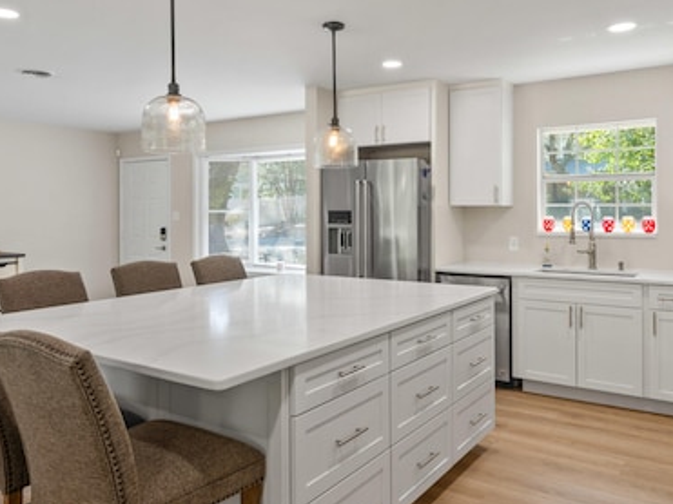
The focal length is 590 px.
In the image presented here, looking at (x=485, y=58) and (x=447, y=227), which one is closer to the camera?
(x=485, y=58)

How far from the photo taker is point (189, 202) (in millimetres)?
6915

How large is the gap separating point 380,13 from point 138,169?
16.9 ft

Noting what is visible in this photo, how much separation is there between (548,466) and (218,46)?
3.06 m

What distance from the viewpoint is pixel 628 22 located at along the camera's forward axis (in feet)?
10.4

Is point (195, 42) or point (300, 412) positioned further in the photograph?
point (195, 42)

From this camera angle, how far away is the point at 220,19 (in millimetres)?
3097

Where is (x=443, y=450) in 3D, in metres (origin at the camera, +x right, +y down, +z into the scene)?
(0.50, 0.92, 2.78)

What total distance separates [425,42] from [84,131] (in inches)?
205

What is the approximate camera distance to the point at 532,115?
15.4ft

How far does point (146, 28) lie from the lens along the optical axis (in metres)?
3.24

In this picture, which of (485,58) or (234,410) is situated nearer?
(234,410)

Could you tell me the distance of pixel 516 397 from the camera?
13.8 ft

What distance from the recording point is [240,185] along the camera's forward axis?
21.9 feet

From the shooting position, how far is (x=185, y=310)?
104 inches

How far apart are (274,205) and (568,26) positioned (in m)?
3.89

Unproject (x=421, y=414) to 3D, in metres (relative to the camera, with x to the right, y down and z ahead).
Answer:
(0.37, 0.70, 2.57)

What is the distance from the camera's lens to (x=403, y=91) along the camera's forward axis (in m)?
4.65

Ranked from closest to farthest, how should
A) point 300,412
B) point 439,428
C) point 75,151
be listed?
1. point 300,412
2. point 439,428
3. point 75,151

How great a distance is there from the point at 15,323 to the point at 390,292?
1.74 m

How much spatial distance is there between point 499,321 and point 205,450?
3039 mm

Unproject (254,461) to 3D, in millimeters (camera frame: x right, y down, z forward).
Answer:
(-243, 621, 1784)

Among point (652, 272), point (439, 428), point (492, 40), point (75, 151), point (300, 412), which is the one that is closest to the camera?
point (300, 412)
